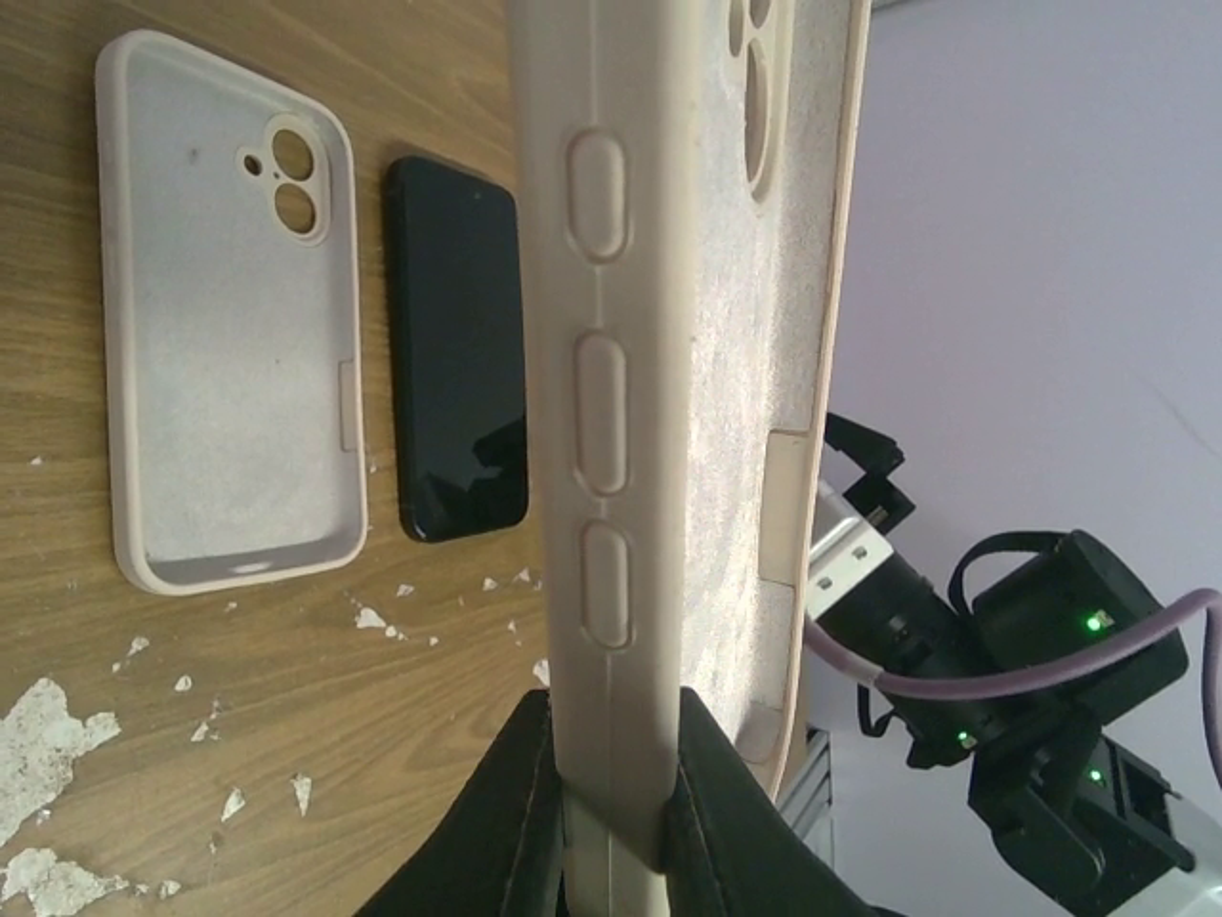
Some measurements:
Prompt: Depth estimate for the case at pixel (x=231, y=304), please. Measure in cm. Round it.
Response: 22 cm.

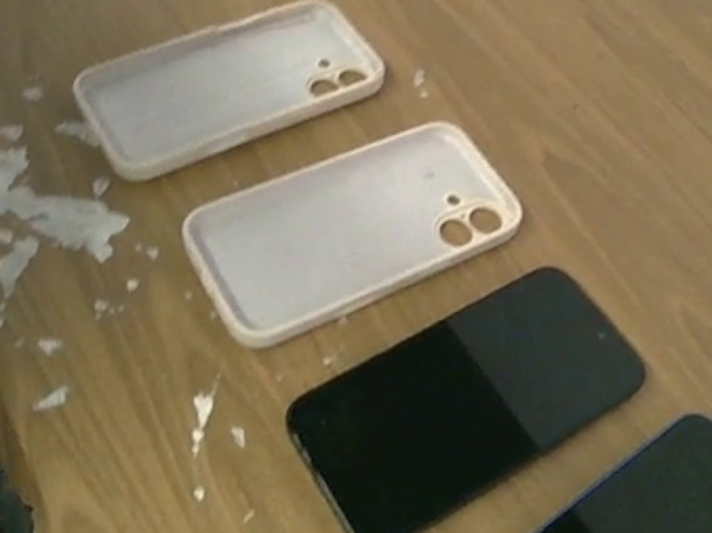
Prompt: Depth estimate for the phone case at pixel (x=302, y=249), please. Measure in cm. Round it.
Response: 38 cm.

